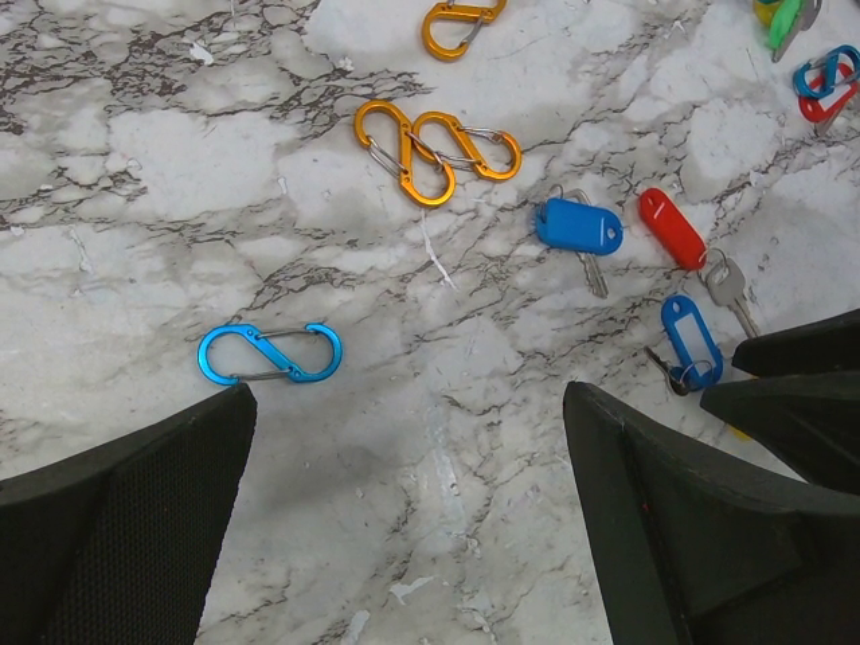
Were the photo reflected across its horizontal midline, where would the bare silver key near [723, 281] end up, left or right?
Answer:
right
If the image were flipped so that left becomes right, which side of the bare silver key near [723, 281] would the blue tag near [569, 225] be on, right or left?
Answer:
right
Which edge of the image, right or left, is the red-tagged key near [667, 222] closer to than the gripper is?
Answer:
right
